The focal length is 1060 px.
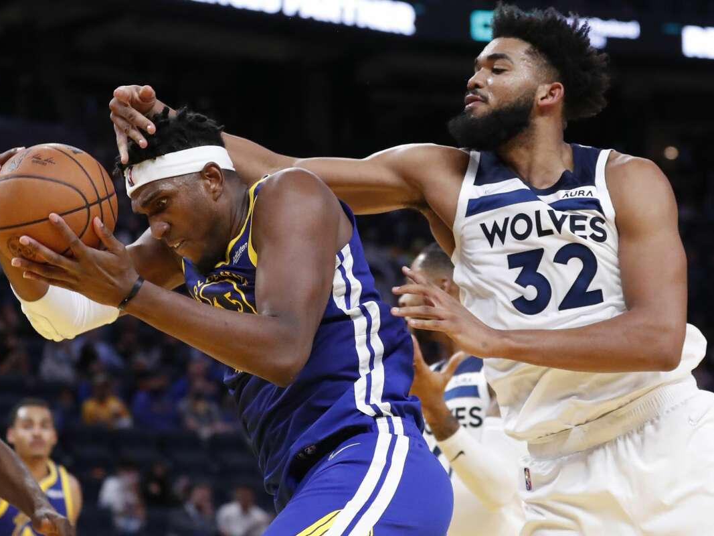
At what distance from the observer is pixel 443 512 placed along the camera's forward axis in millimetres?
2844

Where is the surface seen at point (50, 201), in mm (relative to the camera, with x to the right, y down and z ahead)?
(-802, -174, 2779)

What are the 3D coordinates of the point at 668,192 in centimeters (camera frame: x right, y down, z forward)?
(101, -24, 344)

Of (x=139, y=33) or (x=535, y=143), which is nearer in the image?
(x=535, y=143)

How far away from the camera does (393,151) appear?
150 inches

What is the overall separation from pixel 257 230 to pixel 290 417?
0.54 metres

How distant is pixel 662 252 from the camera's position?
131 inches

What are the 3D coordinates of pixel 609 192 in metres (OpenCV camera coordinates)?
(0.82, -0.24, 3.47)

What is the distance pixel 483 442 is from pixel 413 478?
216cm

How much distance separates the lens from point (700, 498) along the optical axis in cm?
324

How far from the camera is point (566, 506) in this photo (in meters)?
3.43

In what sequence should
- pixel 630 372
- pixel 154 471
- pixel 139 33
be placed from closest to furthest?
pixel 630 372
pixel 154 471
pixel 139 33

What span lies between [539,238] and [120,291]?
4.80 ft

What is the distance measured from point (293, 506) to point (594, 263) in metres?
1.29

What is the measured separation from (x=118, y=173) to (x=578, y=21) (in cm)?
181

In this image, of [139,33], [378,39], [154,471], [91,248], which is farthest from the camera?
[139,33]

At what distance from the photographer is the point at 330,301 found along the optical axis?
9.85ft

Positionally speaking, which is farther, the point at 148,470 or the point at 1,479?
the point at 148,470

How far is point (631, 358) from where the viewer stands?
10.4 feet

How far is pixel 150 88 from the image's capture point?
3233 mm

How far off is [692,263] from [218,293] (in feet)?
53.7

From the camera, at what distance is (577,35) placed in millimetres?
3870
